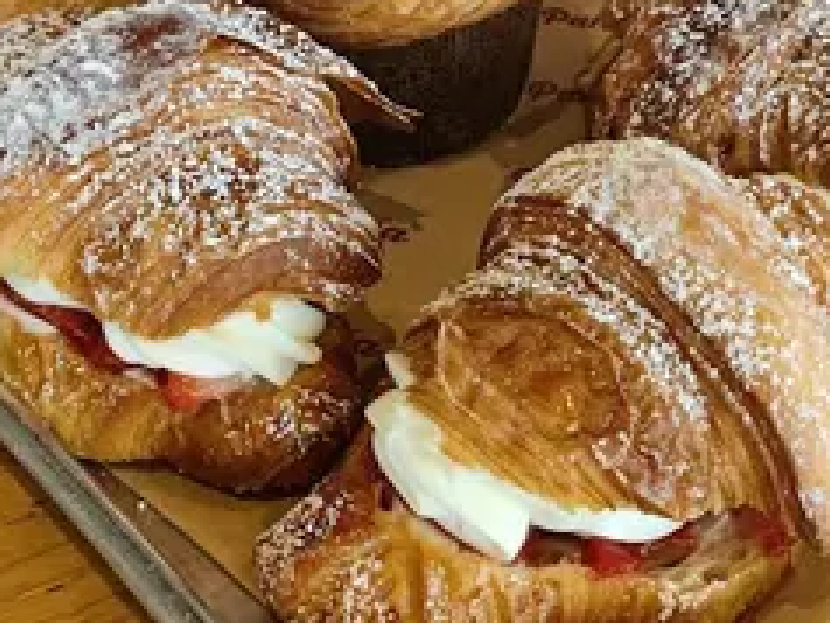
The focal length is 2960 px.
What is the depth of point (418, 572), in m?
0.537
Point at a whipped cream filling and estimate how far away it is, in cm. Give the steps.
Pixel: (204, 348)
Edge pixels: (1, 306), (316, 351)
Span in pixels = sqrt((316 - 1)**2 + (351 - 306)**2) = 318 px
Physical span ~ 6.3 cm
Depth = focal length * physical span / span in pixels = 2960 * 6.3 / 318 = 58.6 cm
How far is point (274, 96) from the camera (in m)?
0.605
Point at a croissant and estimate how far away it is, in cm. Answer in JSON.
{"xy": [593, 428], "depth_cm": 53.8}
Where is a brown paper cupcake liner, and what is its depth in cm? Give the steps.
Pixel: (450, 85)
Edge pixels: (362, 148), (541, 5)
Span in pixels = sqrt((541 - 362)**2 + (148 - 5)**2) = 229 px
Physical span ~ 5.3 cm
Depth = focal length * physical span / span in pixels = 2960 * 5.3 / 229 = 68.5 cm
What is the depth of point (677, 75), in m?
0.641
